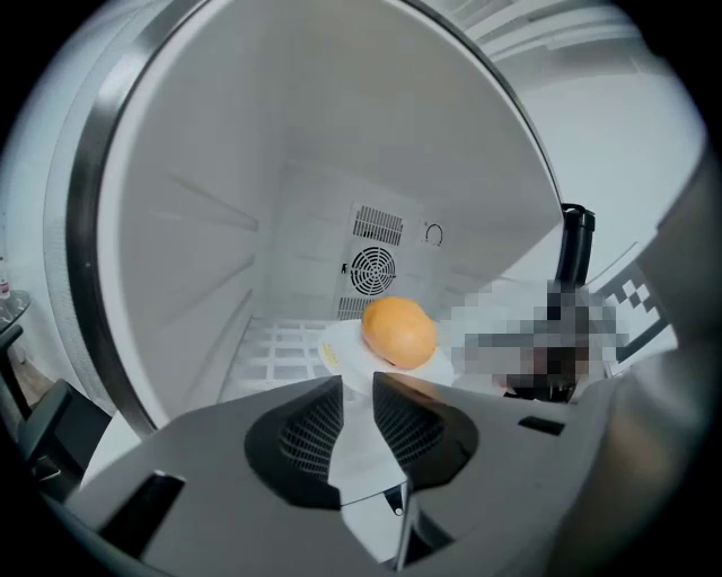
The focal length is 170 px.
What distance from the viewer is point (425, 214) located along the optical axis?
291 millimetres

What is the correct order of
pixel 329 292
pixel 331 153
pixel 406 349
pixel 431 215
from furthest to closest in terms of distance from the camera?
pixel 431 215 > pixel 329 292 > pixel 331 153 > pixel 406 349

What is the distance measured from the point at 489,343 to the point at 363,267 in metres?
0.248

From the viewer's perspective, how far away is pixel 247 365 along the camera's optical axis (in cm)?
12.6

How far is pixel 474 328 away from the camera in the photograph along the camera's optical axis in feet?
0.891

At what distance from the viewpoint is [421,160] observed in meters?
0.154

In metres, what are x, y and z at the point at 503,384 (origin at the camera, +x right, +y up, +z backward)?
(0.232, -0.158, -0.208)

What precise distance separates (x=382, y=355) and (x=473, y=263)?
0.826 ft

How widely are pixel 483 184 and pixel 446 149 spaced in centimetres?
7.5

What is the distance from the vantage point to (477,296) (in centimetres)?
27.2

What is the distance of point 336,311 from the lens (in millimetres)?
281

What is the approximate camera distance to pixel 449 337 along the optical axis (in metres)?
0.317

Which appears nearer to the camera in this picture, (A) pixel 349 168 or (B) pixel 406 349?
(B) pixel 406 349

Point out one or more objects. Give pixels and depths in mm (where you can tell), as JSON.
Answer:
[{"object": "white wire shelf", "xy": [272, 349]}, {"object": "white plate", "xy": [340, 352], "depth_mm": 175}]

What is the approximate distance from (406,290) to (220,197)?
12.09 inches

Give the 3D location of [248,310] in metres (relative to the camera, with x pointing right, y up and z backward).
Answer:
(-0.137, -0.027, -0.184)

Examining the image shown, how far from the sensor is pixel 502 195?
159 millimetres

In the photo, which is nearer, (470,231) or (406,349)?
(406,349)
